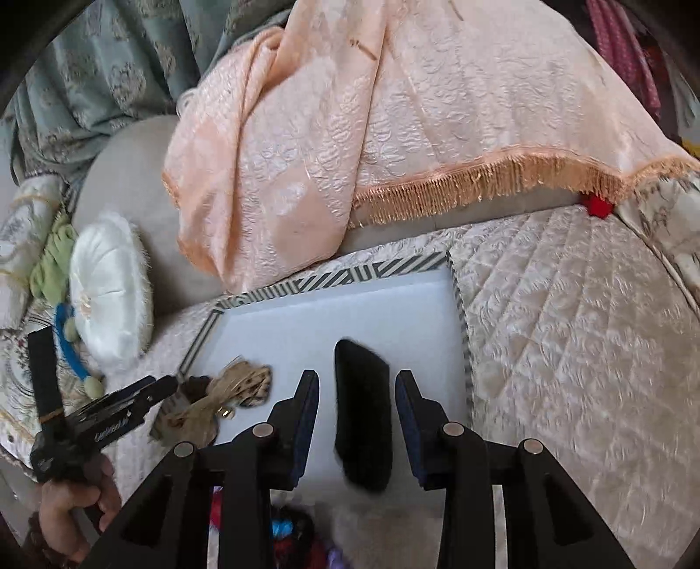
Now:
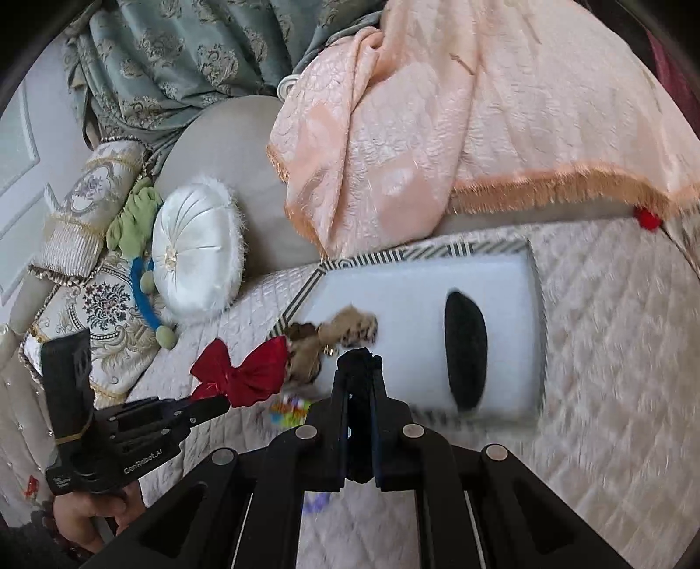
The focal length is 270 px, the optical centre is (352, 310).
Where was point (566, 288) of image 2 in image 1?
[501, 307]
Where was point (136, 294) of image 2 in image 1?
[62, 344]
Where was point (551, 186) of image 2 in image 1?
[476, 180]
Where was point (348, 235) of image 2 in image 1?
[247, 264]
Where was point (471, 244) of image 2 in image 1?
[377, 264]
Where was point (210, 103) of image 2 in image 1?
[118, 128]
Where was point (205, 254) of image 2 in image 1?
[112, 299]
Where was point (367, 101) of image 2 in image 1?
[259, 109]
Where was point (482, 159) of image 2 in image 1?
[388, 158]
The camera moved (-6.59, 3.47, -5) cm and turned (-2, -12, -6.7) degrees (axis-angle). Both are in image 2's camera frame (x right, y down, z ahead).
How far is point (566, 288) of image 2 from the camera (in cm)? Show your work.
Match in image 1: (501, 307)
Lens distortion: too large to triangulate
Estimated depth ≈ 24.1 cm
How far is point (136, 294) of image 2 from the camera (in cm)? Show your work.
Match in image 1: (62, 344)
Lens distortion: too large to triangulate
Estimated depth ≈ 63.1 cm
